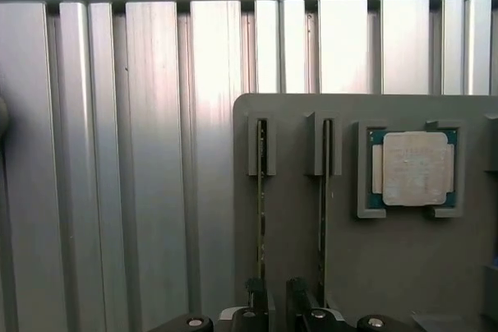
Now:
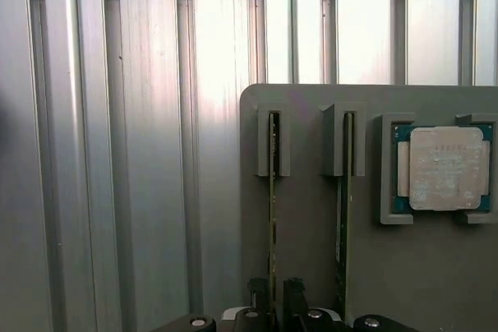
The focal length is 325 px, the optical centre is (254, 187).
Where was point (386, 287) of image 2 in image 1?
[364, 274]
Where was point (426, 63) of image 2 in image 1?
[399, 74]
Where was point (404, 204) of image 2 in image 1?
[378, 200]
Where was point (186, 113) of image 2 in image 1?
[185, 120]
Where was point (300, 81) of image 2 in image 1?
[286, 90]
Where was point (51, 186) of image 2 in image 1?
[65, 185]
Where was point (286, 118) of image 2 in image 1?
[272, 124]
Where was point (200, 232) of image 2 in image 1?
[198, 225]
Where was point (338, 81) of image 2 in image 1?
[321, 90]
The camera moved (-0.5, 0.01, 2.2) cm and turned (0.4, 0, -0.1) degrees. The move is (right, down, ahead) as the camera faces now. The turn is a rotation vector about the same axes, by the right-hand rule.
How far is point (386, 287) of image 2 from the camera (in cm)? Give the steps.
Match in image 1: (364, 274)
Lens distortion: small
Corrected for the turn = (364, 274) rotated by (-0.4, 0, 0.1) degrees = (364, 277)
Shift in x = 364 - 386 = -22 px
Pixels from centre = 364 - 254 = 110 px
Depth = (focal length × move right - pixels from centre × move ahead) / shift = (325 × (-0.5) - 110 × 2.2) / (-22) = (-162.5 - 242) / (-22) = -404.5 / (-22) = 18.4 cm
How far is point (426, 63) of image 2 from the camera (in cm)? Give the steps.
Match in image 1: (399, 74)
Lens distortion: small
Corrected for the turn = (399, 74) rotated by (-0.4, 0, 0.1) degrees = (399, 77)
Shift in x = 399 - 426 = -27 px
Pixels from centre = 399 - 254 = 145 px
Depth = (focal length × move right - pixels from centre × move ahead) / shift = (325 × (-0.5) - 145 × 2.2) / (-27) = (-162.5 - 319) / (-27) = -481.5 / (-27) = 17.8 cm
